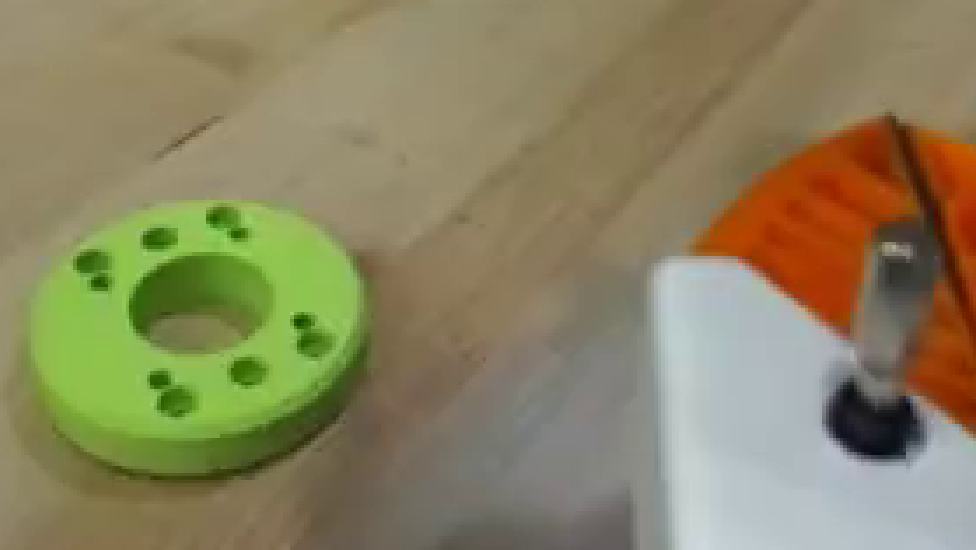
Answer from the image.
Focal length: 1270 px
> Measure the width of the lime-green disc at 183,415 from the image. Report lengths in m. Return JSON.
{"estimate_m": 0.087}
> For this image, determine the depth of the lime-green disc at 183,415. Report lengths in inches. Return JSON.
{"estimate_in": 12.9}
